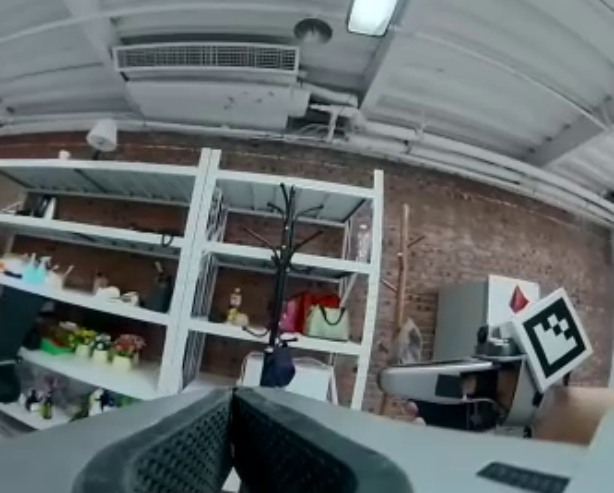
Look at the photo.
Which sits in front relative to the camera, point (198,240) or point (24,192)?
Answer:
point (198,240)
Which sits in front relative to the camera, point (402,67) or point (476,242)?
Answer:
point (402,67)
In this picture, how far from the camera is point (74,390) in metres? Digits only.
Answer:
1.51
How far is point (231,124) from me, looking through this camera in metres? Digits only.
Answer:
2.21
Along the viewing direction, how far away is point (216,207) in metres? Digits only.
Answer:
2.03
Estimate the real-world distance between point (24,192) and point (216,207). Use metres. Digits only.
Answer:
2.00
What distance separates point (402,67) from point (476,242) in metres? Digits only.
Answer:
1.63
